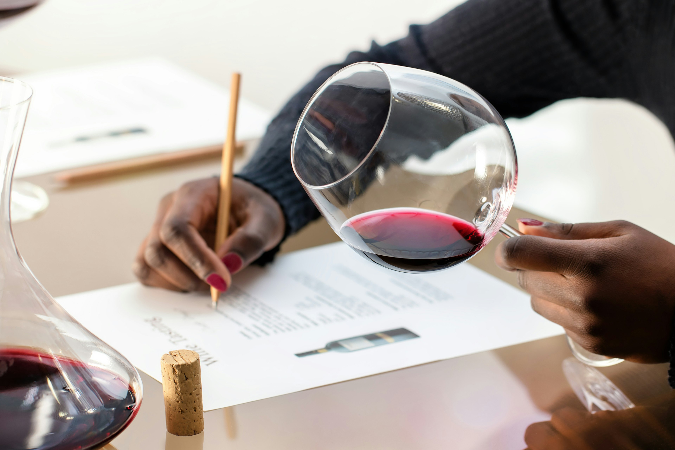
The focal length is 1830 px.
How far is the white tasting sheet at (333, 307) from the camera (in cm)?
112.9
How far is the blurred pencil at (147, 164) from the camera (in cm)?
144.1
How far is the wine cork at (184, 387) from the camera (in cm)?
99.6
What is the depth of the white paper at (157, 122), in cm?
172.1
